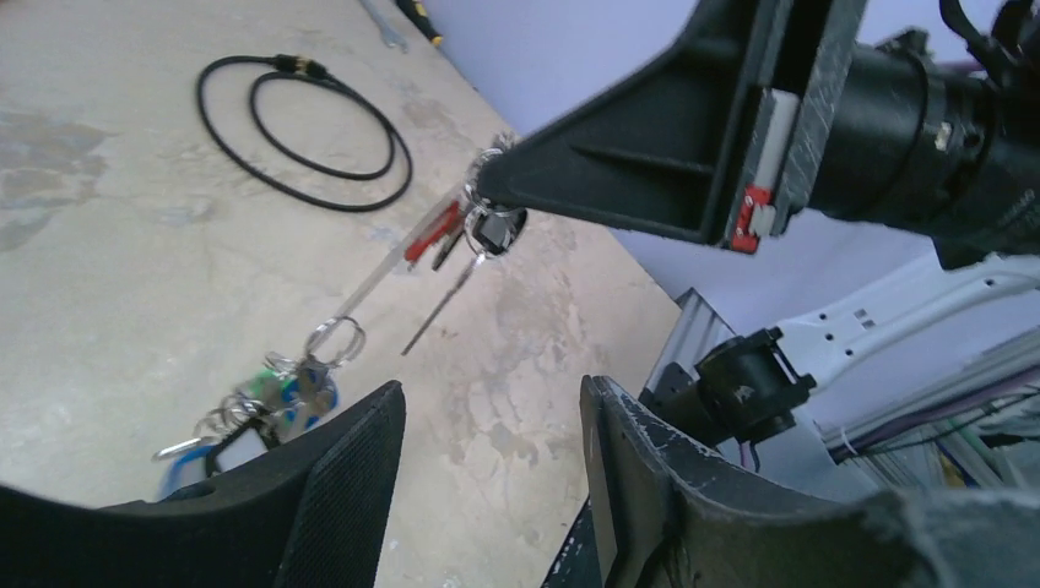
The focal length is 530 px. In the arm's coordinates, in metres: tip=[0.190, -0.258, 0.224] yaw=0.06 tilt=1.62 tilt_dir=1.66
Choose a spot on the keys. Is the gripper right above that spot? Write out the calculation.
Keys: pixel (275, 398)
Going straight down, the gripper lands at: (280, 585)
Error right in the picture: about -0.036 m
Error up in the picture: about 0.094 m
Picture right, in the arm's axes = (cos(yaw), sin(yaw)) = (cos(0.06), sin(0.06)) = (0.998, 0.060)
Picture up, in the arm's axes = (-sin(yaw), cos(yaw)) = (-0.060, 0.998)
Move = error right * picture right + error up * picture up = -0.036 * (0.998, 0.060) + 0.094 * (-0.060, 0.998) = (-0.042, 0.092) m
Goal = tip + move = (0.190, -0.258) + (-0.042, 0.092) = (0.148, -0.166) m
Length of the move = sqrt((-0.042)^2 + 0.092^2) = 0.101 m
Lined up (within 0.02 m)? 0.101 >= 0.02, so no
